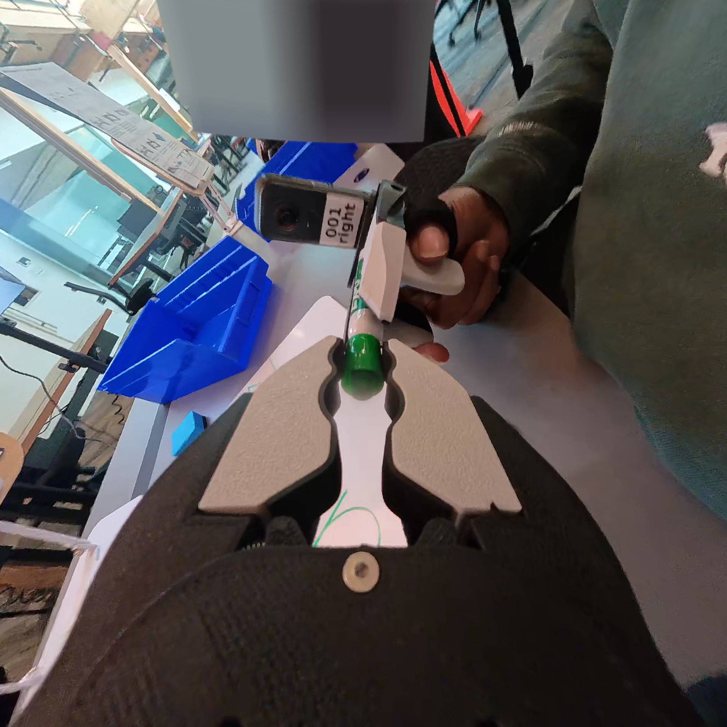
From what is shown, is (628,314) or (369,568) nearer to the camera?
(369,568)

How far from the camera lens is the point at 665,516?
0.461 ft

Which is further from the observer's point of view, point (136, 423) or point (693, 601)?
point (136, 423)

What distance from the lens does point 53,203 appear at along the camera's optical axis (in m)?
4.681

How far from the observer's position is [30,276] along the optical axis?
4397mm

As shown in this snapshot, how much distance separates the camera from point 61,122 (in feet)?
15.489

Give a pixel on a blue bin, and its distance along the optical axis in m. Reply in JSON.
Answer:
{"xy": [189, 326], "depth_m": 0.678}

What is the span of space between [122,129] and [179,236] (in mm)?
3306

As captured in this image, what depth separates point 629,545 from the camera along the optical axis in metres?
0.143

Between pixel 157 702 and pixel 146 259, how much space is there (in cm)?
375.9

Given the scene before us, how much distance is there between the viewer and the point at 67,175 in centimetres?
473.9

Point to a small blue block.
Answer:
(188, 431)

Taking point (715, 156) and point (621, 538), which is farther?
point (621, 538)

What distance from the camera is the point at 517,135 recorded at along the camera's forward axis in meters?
0.217

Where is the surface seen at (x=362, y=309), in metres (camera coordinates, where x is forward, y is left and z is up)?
(0.146, 0.000, 0.026)

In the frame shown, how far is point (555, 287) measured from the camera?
22.5 cm

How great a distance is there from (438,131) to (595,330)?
2.272 ft

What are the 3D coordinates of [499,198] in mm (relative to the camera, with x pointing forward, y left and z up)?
(207, -92, 112)

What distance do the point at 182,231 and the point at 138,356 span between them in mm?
3756
